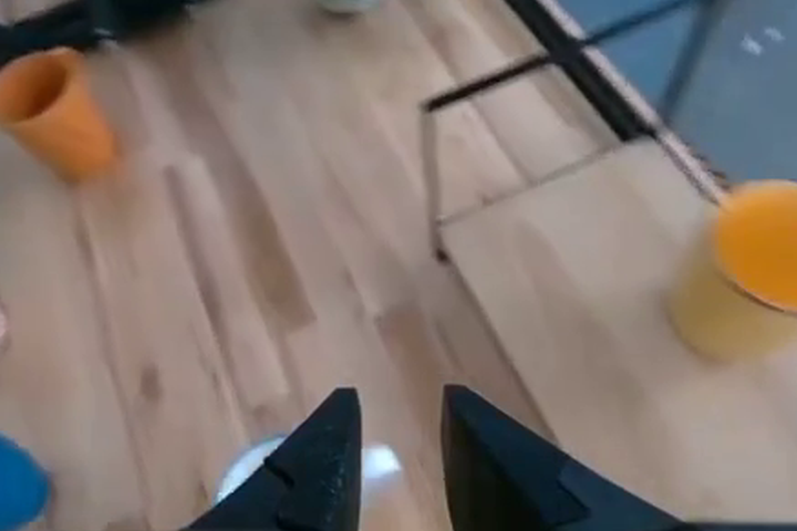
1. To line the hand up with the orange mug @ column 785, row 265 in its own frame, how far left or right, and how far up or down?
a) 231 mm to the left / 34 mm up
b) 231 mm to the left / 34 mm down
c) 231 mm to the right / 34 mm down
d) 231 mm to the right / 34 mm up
c
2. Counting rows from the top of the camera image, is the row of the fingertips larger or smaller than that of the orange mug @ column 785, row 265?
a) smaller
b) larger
b
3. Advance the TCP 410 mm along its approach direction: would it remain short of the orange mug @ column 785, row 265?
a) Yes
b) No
b
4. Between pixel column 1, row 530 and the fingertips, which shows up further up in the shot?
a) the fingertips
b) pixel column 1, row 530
a
